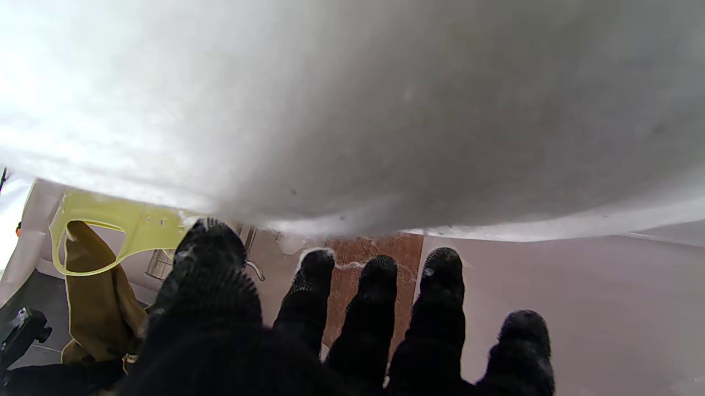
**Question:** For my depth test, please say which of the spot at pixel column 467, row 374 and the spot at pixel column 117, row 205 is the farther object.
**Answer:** The spot at pixel column 467, row 374

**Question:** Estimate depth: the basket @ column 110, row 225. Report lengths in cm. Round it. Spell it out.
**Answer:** Thirty-two centimetres

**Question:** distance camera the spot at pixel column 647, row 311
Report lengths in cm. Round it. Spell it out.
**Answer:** Thirty-five centimetres

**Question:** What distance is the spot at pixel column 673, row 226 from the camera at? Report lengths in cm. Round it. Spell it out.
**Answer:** Thirty-five centimetres

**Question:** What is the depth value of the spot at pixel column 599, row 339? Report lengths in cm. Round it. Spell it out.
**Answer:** Thirty-six centimetres

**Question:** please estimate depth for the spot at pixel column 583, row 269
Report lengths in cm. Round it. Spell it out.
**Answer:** Thirty-eight centimetres

